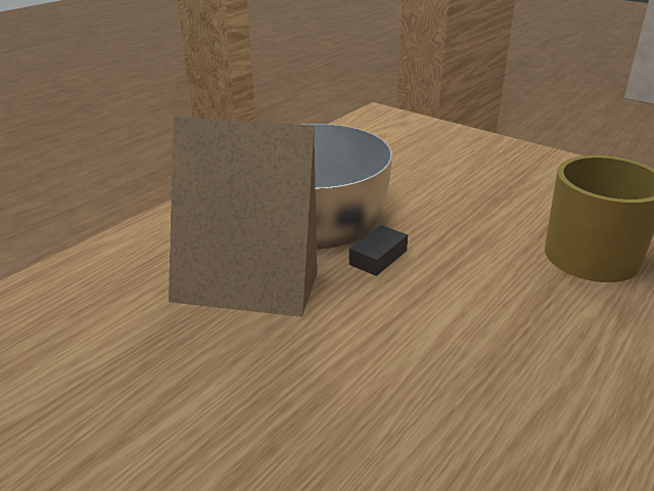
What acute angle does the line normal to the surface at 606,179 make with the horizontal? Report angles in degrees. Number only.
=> 2
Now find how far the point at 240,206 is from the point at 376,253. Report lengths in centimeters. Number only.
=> 12.0
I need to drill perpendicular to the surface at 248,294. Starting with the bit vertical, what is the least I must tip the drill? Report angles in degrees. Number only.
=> 66
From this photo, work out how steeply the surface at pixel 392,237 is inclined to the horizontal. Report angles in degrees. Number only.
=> 1
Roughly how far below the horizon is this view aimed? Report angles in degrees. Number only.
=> 33
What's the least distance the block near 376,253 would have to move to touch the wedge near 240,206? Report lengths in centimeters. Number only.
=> 2.9
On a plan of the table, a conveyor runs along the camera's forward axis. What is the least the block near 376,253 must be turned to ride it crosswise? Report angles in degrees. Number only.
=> 53
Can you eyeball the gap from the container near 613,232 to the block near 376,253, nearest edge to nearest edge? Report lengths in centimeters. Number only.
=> 11.8
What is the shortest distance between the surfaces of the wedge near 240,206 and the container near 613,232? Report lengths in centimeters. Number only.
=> 19.5
